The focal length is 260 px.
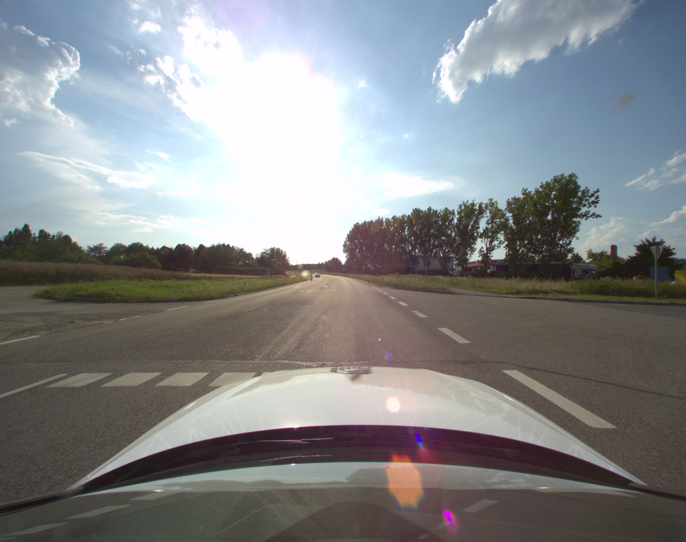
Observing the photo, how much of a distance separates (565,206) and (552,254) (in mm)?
7432

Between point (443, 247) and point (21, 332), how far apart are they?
218 ft

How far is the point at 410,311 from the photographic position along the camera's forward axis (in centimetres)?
987

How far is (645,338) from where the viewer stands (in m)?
5.82

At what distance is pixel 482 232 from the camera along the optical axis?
2095 inches

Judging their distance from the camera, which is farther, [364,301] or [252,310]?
[364,301]

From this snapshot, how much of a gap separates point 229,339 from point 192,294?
1150 cm

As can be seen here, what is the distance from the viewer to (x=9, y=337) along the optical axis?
21.4 ft

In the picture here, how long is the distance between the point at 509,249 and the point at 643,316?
4106cm

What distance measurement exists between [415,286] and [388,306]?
10.4 meters

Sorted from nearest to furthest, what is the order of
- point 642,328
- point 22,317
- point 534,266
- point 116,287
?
point 642,328 < point 22,317 < point 116,287 < point 534,266

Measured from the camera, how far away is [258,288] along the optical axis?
23649 mm

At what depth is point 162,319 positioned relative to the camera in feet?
29.8

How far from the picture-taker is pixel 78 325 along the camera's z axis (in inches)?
322

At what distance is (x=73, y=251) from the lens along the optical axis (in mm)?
62976

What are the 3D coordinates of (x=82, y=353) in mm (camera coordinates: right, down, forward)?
(-5315, 1654, 5133)

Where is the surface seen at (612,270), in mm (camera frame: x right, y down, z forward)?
(36485, 103, 35384)

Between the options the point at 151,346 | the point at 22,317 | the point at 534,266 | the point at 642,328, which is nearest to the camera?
the point at 151,346

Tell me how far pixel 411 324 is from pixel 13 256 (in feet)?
298

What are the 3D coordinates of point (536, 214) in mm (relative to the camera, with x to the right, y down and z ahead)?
(31133, -8905, 42346)

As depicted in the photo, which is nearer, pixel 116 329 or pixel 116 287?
pixel 116 329

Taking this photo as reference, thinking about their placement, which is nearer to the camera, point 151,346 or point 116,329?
point 151,346

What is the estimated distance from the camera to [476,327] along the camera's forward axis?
7.00 m
